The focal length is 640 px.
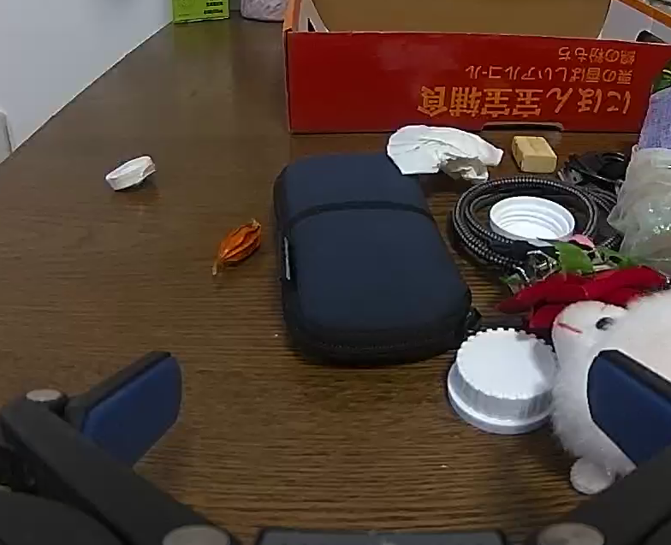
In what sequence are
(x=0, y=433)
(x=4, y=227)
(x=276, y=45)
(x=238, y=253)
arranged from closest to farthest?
1. (x=0, y=433)
2. (x=238, y=253)
3. (x=4, y=227)
4. (x=276, y=45)

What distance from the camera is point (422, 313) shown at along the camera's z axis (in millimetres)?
229

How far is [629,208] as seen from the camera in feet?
0.844

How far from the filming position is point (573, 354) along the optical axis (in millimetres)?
186

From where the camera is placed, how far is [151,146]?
41.7cm

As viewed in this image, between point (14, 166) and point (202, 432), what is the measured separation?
0.919ft

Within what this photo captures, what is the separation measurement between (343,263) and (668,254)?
0.453 feet

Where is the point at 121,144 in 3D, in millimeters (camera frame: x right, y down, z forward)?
(-150, -86, 422)

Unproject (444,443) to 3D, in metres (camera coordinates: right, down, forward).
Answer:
(0.036, 0.059, 0.211)

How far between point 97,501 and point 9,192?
1.160 feet

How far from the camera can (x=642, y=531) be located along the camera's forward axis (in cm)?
6.2

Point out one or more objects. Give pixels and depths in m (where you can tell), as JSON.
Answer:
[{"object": "navy zip case", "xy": [366, 260], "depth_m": 0.253}, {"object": "open red cardboard box", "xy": [478, 89], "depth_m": 0.403}, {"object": "small white cap", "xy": [131, 172], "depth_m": 0.355}, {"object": "white lid", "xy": [503, 380], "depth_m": 0.210}, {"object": "crumpled tissue", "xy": [443, 149], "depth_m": 0.324}, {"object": "coiled cable", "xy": [478, 226]}]

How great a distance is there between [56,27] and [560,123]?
77.8 cm

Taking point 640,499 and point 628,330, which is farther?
point 628,330

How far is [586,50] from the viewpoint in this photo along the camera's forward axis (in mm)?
386

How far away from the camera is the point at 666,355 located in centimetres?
16.9

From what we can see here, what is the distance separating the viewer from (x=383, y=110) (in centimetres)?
41.3

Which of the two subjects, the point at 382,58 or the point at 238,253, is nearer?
the point at 238,253
